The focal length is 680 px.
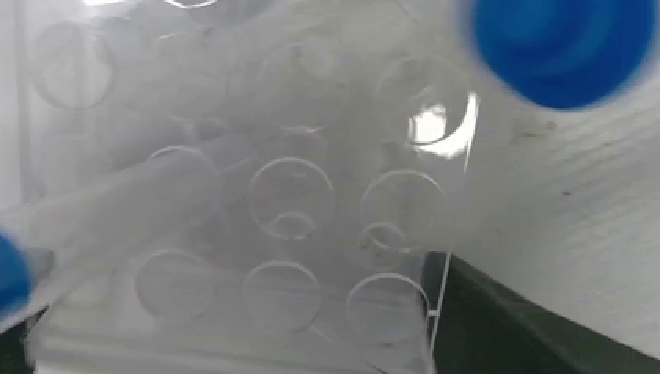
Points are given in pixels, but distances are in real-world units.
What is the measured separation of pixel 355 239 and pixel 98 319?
0.054m

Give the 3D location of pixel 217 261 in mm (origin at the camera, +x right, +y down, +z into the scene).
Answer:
(-24, 16, 140)

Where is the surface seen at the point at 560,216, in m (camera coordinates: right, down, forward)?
(0.048, 0.006, 0.148)

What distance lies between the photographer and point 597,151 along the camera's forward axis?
0.142m

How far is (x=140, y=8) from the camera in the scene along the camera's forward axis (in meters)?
0.134

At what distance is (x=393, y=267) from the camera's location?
0.475 ft

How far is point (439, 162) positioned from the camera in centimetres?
14.2

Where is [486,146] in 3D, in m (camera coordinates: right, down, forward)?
(0.032, -0.008, 0.144)

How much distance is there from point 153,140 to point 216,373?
0.162 feet

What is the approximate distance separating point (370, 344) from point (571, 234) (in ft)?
0.160

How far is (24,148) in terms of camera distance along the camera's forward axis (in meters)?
0.154

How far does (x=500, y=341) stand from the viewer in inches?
4.10

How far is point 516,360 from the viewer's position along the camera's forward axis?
0.324ft

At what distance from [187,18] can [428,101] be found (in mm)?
51

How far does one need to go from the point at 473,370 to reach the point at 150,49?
0.086 meters

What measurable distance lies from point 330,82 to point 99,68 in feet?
0.159

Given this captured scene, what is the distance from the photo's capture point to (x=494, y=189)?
0.147 m

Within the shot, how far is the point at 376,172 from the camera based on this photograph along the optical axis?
14.1 cm
